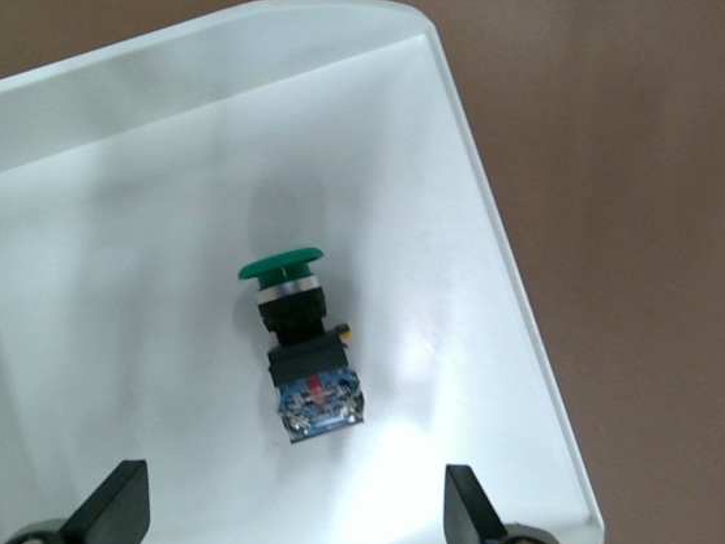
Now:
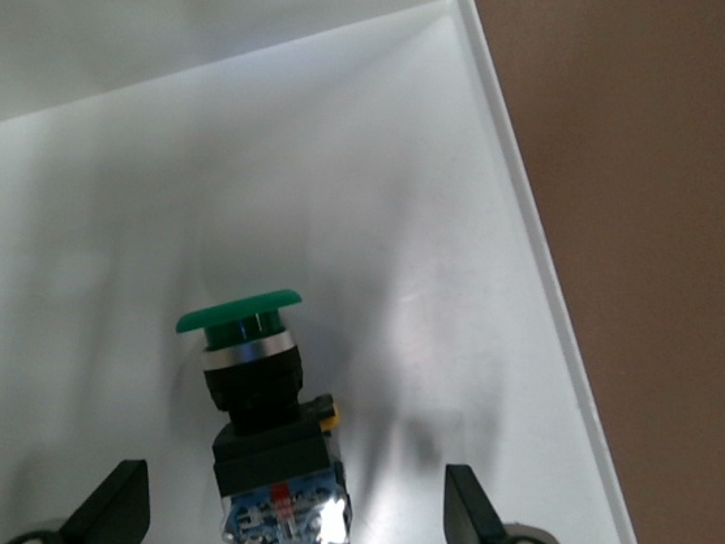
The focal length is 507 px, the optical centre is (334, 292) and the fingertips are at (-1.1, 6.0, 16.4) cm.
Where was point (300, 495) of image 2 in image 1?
[328, 384]
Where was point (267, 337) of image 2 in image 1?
[301, 278]
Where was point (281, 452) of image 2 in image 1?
[313, 355]
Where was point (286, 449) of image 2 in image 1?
[317, 353]
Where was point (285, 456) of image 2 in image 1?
[316, 358]
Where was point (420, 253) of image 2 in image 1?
[407, 221]
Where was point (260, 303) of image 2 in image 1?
[294, 257]
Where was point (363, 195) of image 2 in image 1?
[362, 181]
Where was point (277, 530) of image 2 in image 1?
[313, 409]
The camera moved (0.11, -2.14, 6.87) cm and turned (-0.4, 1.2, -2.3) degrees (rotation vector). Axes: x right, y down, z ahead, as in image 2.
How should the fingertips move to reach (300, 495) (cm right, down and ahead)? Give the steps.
Same point in image 1: (328, 384)
Lens distortion: small
With the camera's turn undone = (328, 384) rotated by (0.4, -1.2, 2.3) degrees = (314, 380)
Parallax in y = 380 − 495 = -115 px
Pixels from centre = 380 − 292 = 88 px
Depth = (focal length × move down − pixels from centre × move ahead) ÷ parallax = (507 × (-2.14) − 88 × 6.87) ÷ (-115) = (-1084.98 − 604.56) ÷ (-115) = -1689.54 ÷ (-115) = 14.7 cm
Right of the camera = (x − centre x) × depth ÷ focal length = (300 − 334) × 14.7 ÷ 507 = -1.0 cm
Down from the camera = (y − centre y) × depth ÷ focal length = (495 − 292) × 14.7 ÷ 507 = 5.9 cm
Offset = (right, down, depth) − fingertips = (-1.0, 5.9, 14.7) − (-1.1, 6.0, 16.4) = (0.1, -0.1, -1.7) cm
Is that point where the fingertips would close? yes
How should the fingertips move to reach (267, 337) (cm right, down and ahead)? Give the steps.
Same point in image 1: (301, 278)
Lens distortion: small
With the camera's turn undone = (301, 278) rotated by (0.4, -1.2, 2.3) degrees = (291, 273)
Parallax in y = 273 − 337 = -64 px
Pixels from centre = 273 − 292 = -19 px
Depth = (focal length × move down − pixels from centre × move ahead) ÷ parallax = (507 × (-2.14) − (-19) × 6.87) ÷ (-64) = (-1084.98 − (-130.53)) ÷ (-64) = -954.45 ÷ (-64) = 14.9 cm
Right of the camera = (x − centre x) × depth ÷ focal length = (267 − 334) × 14.9 ÷ 507 = -2.0 cm
Down from the camera = (y − centre y) × depth ÷ focal length = (337 − 292) × 14.9 ÷ 507 = 1.3 cm
Offset = (right, down, depth) − fingertips = (-2.0, 1.3, 14.9) − (-1.1, 6.0, 16.4) = (-0.9, -4.7, -1.5) cm
Is that point where the fingertips would close? no
